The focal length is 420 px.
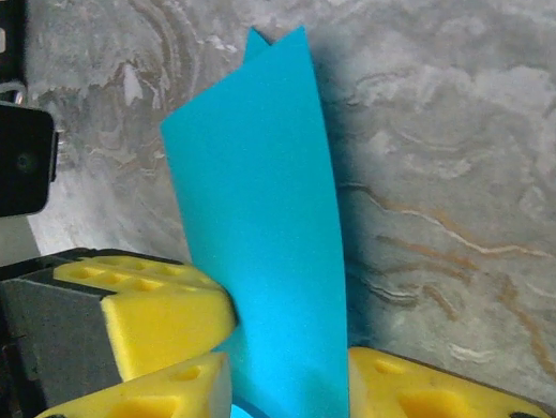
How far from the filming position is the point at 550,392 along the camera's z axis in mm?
69

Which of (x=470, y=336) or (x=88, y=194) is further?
(x=88, y=194)

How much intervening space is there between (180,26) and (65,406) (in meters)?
0.122

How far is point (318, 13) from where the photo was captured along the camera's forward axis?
9.4cm

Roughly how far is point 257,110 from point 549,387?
8.5 cm

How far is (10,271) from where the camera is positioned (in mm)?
152

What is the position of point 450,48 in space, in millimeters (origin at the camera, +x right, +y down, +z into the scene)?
(30, -28, 72)

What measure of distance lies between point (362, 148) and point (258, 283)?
5.6 centimetres

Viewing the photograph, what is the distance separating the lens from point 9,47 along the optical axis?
350mm

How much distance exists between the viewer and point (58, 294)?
12.9 cm

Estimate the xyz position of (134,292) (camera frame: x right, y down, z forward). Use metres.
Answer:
(-0.045, 0.026, 0.133)

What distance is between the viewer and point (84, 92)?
0.250m

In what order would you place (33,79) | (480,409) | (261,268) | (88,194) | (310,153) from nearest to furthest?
(480,409) < (310,153) < (261,268) < (88,194) < (33,79)

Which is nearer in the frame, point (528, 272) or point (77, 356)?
point (528, 272)

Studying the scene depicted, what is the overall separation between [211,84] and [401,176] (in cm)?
7.6

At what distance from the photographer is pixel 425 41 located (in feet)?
0.246

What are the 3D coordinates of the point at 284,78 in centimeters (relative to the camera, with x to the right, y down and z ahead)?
(0.2, -3.0, 9.8)

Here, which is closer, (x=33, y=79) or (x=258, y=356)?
(x=258, y=356)

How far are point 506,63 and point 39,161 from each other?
165 millimetres

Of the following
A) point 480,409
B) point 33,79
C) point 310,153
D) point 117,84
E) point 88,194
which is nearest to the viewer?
point 480,409

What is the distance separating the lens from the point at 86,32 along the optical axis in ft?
0.743

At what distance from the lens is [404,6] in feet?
0.253

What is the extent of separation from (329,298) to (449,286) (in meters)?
0.030
